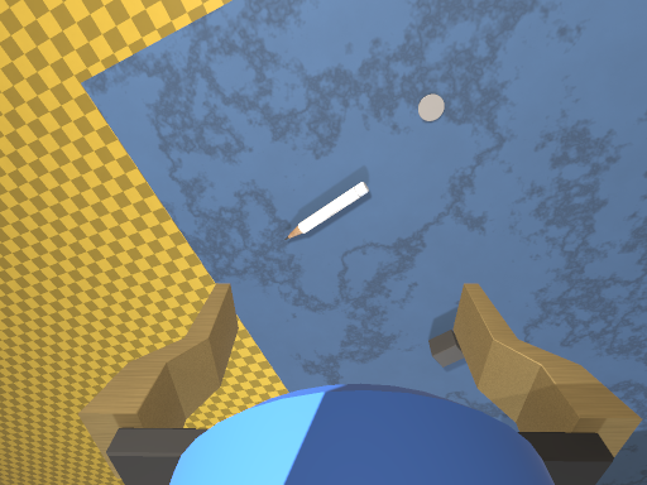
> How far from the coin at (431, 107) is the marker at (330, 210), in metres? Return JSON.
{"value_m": 0.149}
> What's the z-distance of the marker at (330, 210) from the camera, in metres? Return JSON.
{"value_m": 0.406}
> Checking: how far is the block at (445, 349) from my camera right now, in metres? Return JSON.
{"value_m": 0.479}
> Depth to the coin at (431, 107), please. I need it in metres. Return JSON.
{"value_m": 0.353}
